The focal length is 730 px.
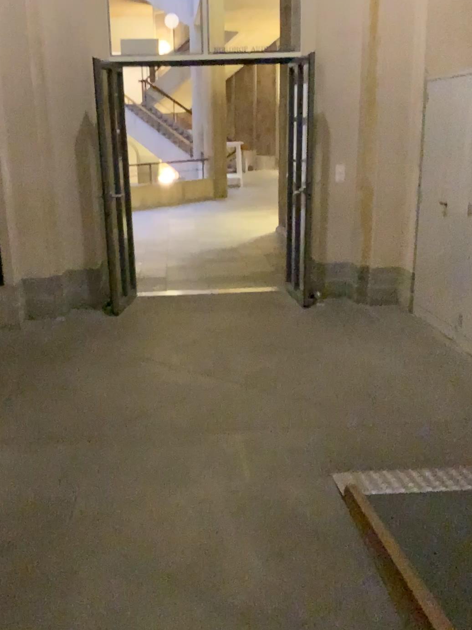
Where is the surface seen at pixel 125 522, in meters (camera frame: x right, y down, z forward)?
(-0.46, 0.86, 3.00)

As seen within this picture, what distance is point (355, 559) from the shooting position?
2714 millimetres

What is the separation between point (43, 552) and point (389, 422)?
1996 millimetres

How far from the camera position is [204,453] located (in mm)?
3639

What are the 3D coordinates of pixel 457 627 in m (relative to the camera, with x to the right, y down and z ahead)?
(0.67, 0.94, 2.19)

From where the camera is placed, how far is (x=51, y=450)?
368 cm

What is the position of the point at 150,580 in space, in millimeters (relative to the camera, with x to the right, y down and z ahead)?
(-311, 960, 2594)

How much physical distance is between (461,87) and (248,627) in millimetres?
3957

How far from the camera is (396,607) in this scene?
2.37 metres

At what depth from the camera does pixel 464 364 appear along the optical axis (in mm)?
4848

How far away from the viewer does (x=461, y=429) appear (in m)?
3.84

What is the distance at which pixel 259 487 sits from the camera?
328 cm

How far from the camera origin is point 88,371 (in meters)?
4.85

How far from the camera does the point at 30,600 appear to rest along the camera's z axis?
2.48m
